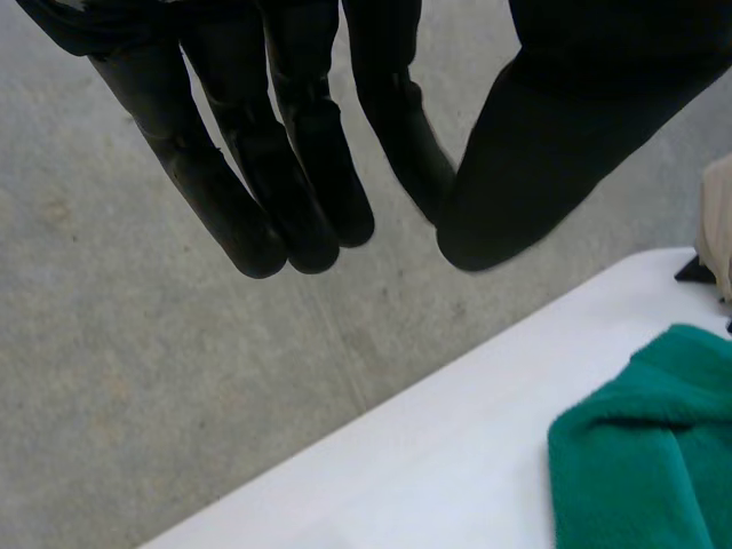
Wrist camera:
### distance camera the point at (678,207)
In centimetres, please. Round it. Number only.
96

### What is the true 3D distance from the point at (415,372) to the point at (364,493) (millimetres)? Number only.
234

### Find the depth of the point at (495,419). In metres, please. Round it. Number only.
0.53

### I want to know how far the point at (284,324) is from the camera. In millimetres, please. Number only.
622

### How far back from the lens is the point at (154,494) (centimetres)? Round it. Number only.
56

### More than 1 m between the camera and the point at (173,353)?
No

